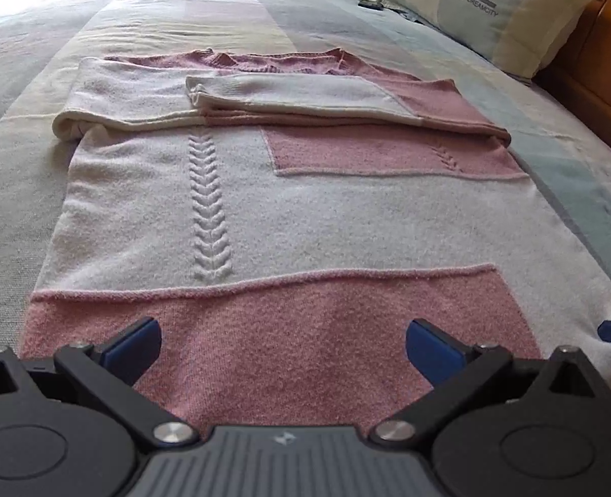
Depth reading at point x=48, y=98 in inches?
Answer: 11.5 inches
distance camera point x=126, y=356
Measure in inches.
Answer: 4.3 inches
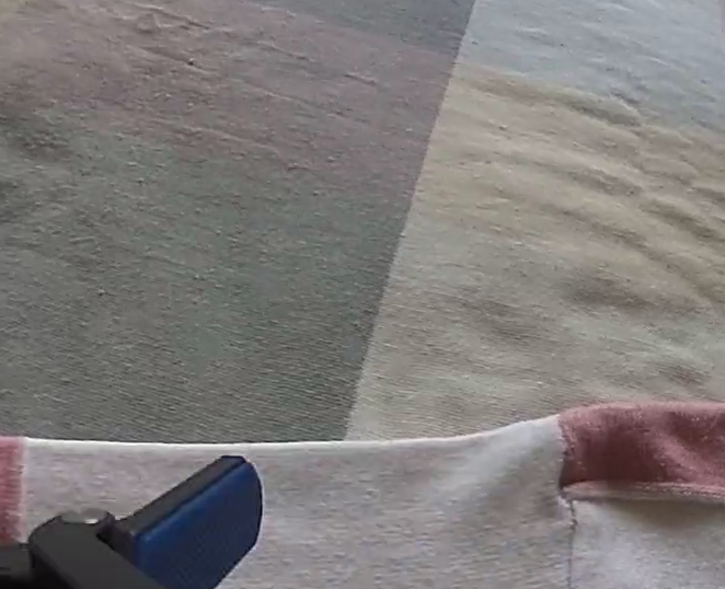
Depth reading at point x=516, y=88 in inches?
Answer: 16.2 inches
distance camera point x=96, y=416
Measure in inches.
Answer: 10.5 inches
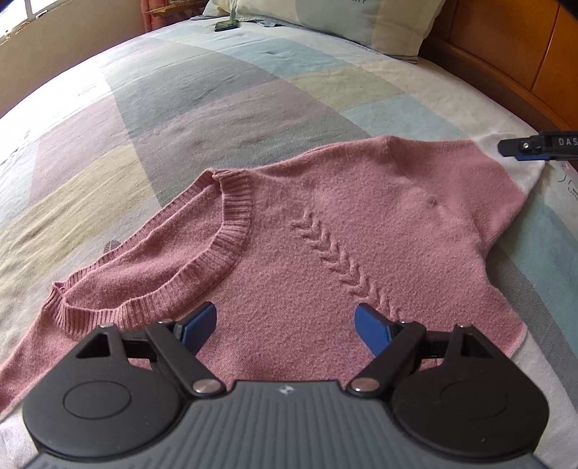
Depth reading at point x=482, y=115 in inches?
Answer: 14.2 inches
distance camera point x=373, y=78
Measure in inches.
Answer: 15.3 inches
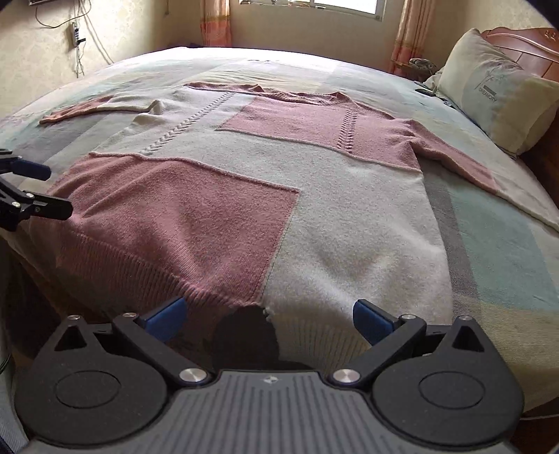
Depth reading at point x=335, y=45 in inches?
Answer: 74.7 inches
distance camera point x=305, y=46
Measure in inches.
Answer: 78.0 inches
